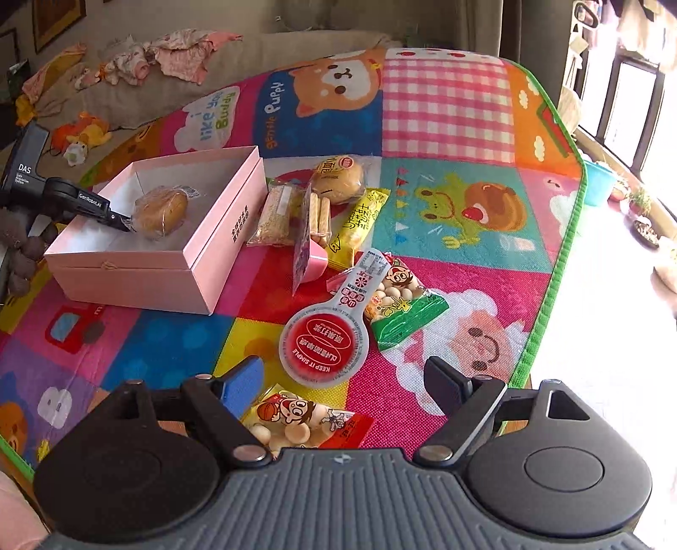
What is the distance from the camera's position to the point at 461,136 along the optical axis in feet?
1.284

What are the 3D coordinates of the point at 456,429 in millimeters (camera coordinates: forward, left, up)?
(65, -26, -34)

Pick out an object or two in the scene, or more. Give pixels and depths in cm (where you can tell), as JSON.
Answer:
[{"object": "pink open box", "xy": [127, 271], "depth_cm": 21.1}, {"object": "blue tub", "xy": [598, 182], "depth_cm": 84.5}, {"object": "red round packet", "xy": [326, 343]}, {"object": "yellow bar", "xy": [359, 224], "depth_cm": 30.2}, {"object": "green bag", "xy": [401, 305], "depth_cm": 23.3}, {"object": "patchwork play mat", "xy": [444, 110], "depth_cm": 38.6}]

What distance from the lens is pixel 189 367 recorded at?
8.41 inches

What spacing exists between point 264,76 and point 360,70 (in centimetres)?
17.6

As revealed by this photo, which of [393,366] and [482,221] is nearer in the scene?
[393,366]

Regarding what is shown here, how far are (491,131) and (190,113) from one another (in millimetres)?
502

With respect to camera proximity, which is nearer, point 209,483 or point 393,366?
point 209,483

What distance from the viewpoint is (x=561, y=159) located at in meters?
0.371

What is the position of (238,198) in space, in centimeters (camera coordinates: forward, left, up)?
(29.0, 10.4, 8.5)

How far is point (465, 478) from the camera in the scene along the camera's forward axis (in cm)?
4.9

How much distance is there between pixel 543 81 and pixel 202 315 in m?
1.101

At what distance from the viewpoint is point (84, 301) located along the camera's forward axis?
251 millimetres

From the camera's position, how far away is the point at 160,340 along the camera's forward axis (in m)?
0.229

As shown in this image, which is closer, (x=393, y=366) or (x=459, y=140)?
(x=393, y=366)

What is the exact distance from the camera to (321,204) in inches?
12.23

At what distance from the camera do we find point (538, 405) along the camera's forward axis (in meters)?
0.069

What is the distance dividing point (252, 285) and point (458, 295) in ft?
0.594
